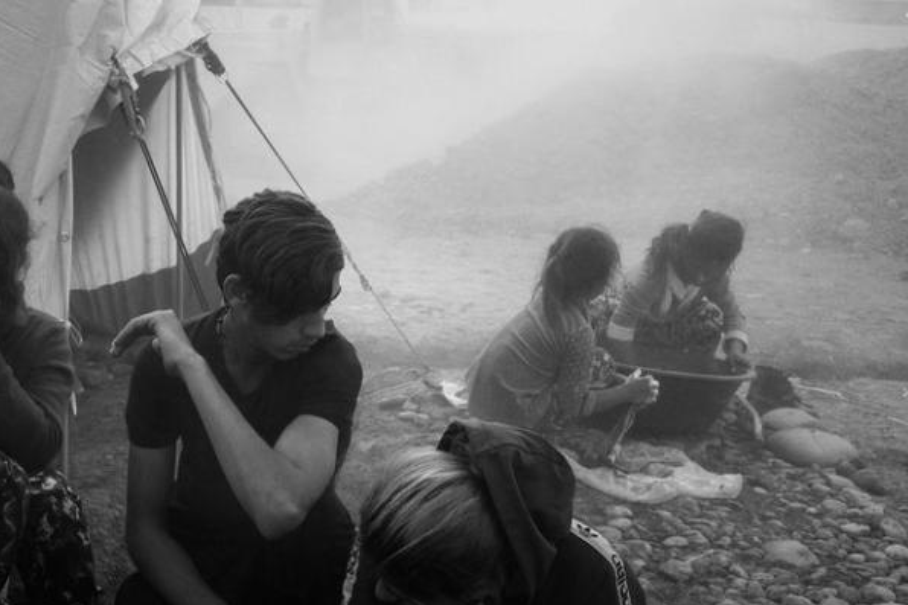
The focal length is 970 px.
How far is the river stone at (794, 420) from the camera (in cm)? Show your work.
Edge pixels: (761, 423), (818, 419)
Real size ≈ 30.0 cm
Size in the image = √((818 − 761)² + (423 − 419)²) = 57 px
Depth = focal length × real size ÷ size in the image = 970 × 30.0 ÷ 57 = 510.5 cm
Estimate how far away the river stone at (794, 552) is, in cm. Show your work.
Edge pixels: (763, 547), (818, 560)
Real size ≈ 23.1 cm
Size in the image = √((818 − 763)² + (560 − 547)²) = 57 px
Depth = focal length × real size ÷ size in the image = 970 × 23.1 ÷ 57 = 393.1 cm
